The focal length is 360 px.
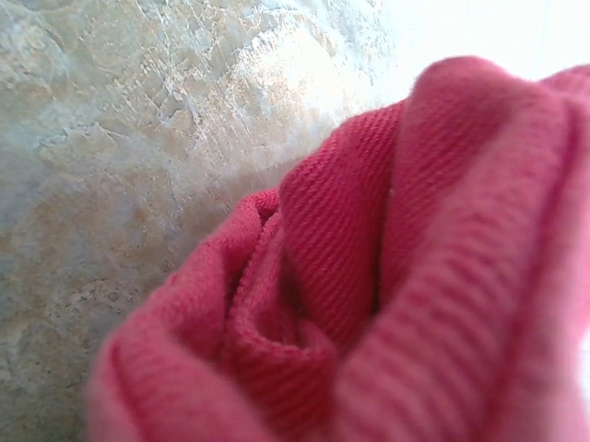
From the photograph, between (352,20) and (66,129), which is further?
(352,20)

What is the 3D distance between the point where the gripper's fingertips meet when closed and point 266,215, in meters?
0.037

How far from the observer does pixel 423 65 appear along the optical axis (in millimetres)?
358

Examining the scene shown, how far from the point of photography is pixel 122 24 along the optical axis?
0.238 feet

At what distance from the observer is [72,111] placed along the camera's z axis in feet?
0.209

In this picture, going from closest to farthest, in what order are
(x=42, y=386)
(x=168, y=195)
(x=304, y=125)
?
(x=42, y=386), (x=168, y=195), (x=304, y=125)

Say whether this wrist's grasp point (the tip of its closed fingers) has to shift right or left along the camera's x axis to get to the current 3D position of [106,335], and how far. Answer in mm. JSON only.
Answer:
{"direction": "left", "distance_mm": 37}

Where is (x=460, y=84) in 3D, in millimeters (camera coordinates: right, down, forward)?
(28, -24, 60)

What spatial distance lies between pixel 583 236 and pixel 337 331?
0.041 meters

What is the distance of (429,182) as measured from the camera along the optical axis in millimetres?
60

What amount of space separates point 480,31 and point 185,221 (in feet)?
1.667

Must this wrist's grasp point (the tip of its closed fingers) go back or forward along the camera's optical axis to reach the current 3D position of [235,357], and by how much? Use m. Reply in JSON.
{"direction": "back", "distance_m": 0.034}

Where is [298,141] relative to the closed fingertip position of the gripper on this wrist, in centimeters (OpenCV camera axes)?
(0.0, -6.4, 3.8)

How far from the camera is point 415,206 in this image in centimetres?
6.2

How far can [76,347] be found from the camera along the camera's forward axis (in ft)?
0.207

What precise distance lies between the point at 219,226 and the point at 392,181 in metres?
0.042

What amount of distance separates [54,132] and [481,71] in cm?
7.4

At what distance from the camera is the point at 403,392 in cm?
4.4

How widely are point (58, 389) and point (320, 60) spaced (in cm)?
14.3

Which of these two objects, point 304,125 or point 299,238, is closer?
point 299,238

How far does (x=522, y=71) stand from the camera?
511mm

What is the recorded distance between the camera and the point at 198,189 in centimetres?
9.0

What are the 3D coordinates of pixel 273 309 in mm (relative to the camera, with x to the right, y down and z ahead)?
(-4, 17, 70)

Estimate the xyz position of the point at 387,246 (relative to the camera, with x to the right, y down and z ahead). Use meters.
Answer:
(0.017, 0.004, 0.067)

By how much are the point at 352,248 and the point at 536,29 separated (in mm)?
527

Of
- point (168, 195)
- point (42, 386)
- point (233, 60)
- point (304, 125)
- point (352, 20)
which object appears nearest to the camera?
point (42, 386)

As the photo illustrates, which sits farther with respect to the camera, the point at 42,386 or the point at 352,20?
the point at 352,20
